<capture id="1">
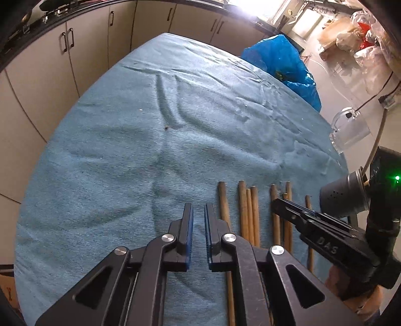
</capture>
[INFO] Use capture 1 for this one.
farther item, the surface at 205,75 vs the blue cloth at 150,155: the surface at 205,75
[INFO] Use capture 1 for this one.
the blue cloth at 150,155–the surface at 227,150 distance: 3.7 inches
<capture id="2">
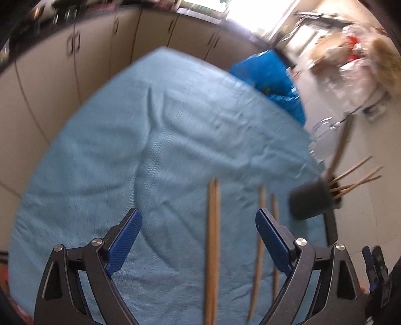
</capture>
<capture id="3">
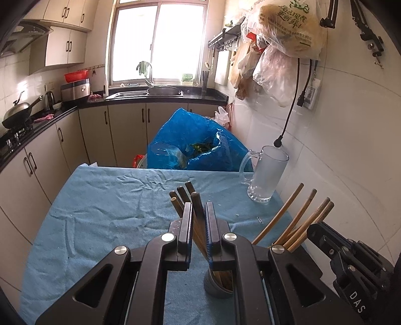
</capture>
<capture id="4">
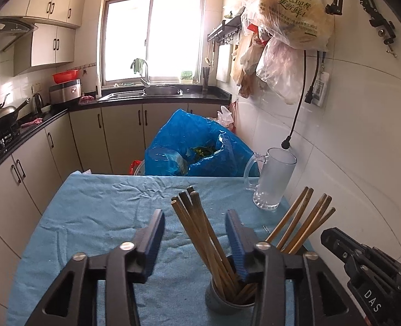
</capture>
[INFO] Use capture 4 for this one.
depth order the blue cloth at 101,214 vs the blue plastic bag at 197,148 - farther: the blue plastic bag
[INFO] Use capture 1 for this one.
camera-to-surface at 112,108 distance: 6.3 inches
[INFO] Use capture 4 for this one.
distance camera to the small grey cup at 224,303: 5.9 inches
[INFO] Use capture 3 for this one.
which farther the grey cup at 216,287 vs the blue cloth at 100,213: the blue cloth
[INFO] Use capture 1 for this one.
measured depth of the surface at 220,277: 5.0 inches
